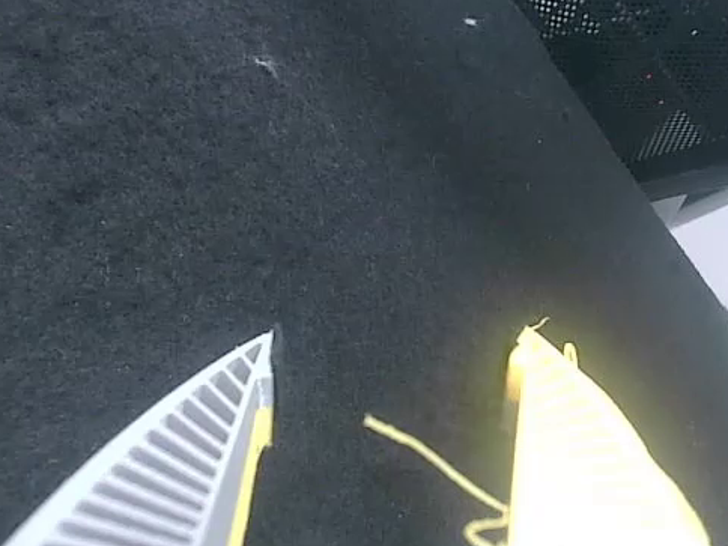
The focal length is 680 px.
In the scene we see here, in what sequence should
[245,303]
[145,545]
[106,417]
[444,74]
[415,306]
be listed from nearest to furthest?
[145,545] → [106,417] → [245,303] → [415,306] → [444,74]

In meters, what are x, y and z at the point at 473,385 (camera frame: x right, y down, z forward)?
(0.041, 0.042, 0.258)

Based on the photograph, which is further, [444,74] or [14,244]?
[444,74]

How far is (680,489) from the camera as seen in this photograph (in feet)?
1.023

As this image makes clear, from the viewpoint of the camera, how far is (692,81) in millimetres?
420

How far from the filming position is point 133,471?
8.6cm

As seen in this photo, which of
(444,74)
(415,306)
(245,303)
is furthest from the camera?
(444,74)

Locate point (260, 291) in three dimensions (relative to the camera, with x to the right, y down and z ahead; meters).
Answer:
(-0.033, 0.006, 0.217)

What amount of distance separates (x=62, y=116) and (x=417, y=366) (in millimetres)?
141

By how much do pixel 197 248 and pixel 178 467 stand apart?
12.8 centimetres

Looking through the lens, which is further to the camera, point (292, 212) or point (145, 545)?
point (292, 212)

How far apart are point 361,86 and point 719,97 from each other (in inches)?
9.92

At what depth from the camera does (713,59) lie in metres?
0.404

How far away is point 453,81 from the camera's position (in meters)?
0.332

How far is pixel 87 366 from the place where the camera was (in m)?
0.177

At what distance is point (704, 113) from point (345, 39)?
0.256 m

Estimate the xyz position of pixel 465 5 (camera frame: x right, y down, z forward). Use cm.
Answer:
(5.5, -14.6, 37.0)

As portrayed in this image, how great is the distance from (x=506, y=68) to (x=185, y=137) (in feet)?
0.688

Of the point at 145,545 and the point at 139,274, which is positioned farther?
the point at 139,274

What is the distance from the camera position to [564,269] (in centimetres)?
32.5

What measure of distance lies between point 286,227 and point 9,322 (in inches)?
3.64

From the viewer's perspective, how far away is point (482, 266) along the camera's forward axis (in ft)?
0.949

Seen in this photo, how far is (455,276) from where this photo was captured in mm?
277
